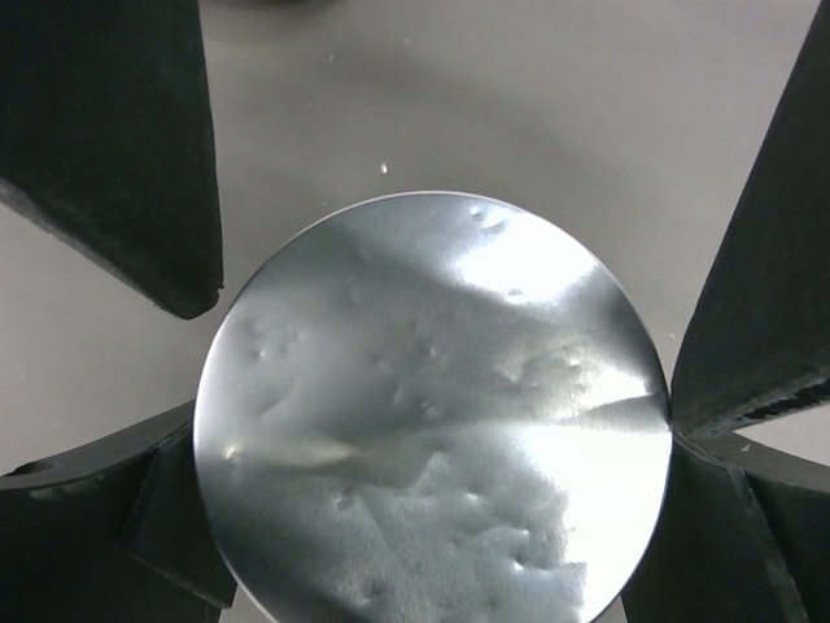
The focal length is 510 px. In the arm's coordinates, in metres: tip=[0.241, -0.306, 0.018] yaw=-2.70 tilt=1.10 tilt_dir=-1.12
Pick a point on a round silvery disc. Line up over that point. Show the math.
Round silvery disc: at (428, 428)
Going straight down, the gripper lands at: (424, 377)
Error right in the picture ≈ 0.003 m
Error up in the picture ≈ -0.016 m
Picture right, in the arm's axes = (cos(yaw), sin(yaw)) = (cos(-2.70), sin(-2.70)) = (-0.904, -0.427)
Picture up, in the arm's axes = (-sin(yaw), cos(yaw)) = (0.427, -0.904)
Move = error right · picture right + error up · picture up = 0.003 · (-0.904, -0.427) + (-0.016) · (0.427, -0.904) = (-0.010, 0.013) m
New position = tip + move = (0.241, -0.306) + (-0.010, 0.013) = (0.231, -0.293) m
Length of the move = √((-0.010)² + 0.013²) = 0.016 m
Lined up before the move (within 0.02 m)? 0.016 < 0.02, so yes
